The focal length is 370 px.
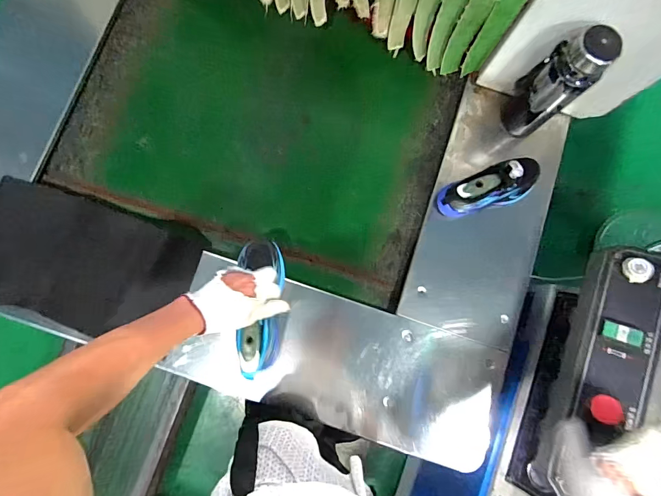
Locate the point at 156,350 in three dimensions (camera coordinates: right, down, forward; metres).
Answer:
(-0.211, 0.124, 0.444)

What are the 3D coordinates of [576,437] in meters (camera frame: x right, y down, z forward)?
(0.332, 0.256, 0.493)

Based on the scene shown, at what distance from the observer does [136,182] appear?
0.76 metres

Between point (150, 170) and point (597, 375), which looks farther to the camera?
point (150, 170)

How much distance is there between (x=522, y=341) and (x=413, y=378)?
12.67 inches

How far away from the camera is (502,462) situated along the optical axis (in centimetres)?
76.8

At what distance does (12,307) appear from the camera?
682 mm

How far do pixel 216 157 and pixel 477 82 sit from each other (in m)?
0.59

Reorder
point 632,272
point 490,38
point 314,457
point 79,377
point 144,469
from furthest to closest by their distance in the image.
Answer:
point 144,469 > point 490,38 > point 632,272 > point 314,457 > point 79,377

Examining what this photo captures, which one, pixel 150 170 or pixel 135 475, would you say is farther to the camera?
pixel 135 475

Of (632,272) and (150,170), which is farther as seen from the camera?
(150,170)

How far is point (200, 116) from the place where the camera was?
792 mm

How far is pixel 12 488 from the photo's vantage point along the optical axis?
9.13 inches

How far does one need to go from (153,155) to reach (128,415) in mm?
867

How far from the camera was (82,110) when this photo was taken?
2.531 ft

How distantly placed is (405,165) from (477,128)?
0.588 ft

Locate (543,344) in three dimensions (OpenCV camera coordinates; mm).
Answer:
(465, 212, 799)

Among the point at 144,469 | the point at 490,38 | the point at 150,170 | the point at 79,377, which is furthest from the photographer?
the point at 144,469

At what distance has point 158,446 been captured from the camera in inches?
41.81

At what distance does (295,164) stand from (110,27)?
50.8 centimetres

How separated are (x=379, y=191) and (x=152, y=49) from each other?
580 millimetres

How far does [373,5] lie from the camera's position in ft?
2.30

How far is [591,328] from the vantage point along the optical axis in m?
0.61
